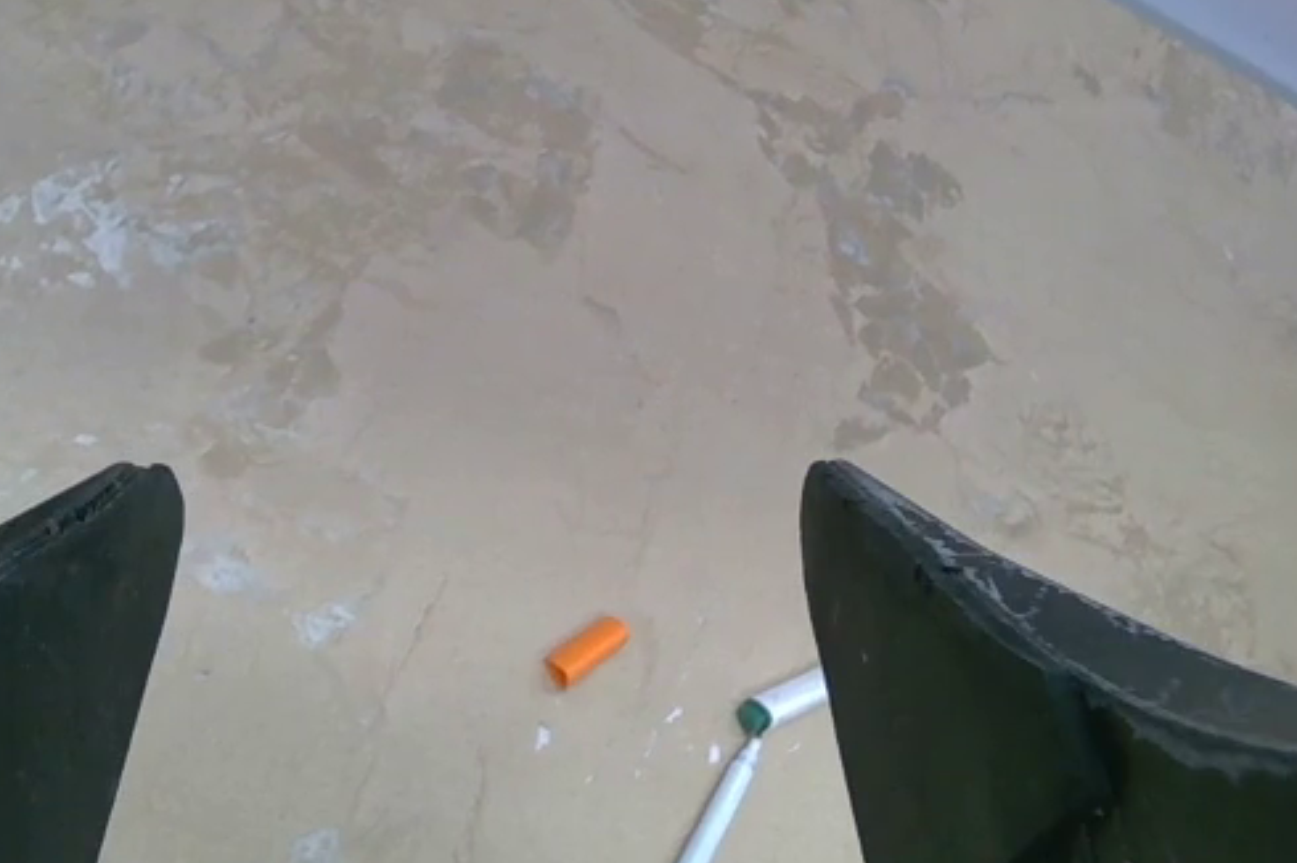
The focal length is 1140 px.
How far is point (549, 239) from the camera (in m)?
0.46
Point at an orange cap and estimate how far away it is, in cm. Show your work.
Pixel: (588, 652)
Opposite edges: (552, 677), (622, 621)
Span in the image = sqrt((622 - 552)^2 + (677 - 621)^2) = 90 px
True span: about 3.3 cm
Depth = focal length * true span / span in the image = 1140 * 3.3 / 90 = 41.8 cm
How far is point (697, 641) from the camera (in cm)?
43.3
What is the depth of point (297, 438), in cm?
38.7
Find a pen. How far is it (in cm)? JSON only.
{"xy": [718, 827], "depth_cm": 40.6}
